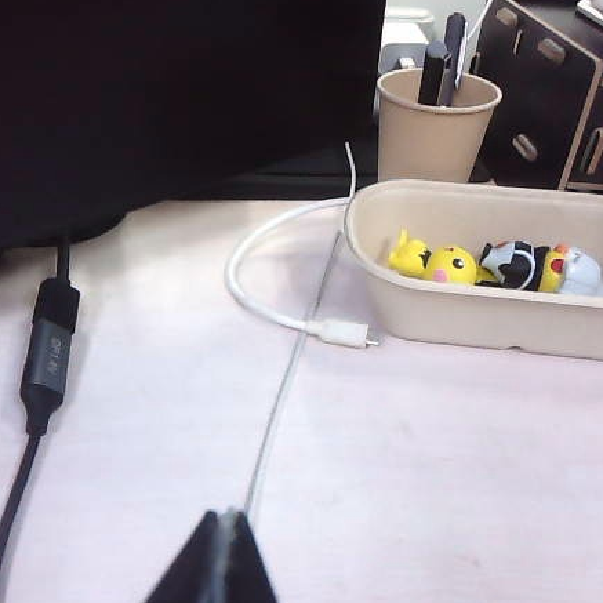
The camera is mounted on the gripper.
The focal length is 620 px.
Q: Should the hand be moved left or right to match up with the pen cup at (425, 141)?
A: Right.
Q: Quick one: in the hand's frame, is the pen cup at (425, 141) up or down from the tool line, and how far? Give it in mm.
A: Down: 29 mm.
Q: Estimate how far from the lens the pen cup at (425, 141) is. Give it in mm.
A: 375 mm.
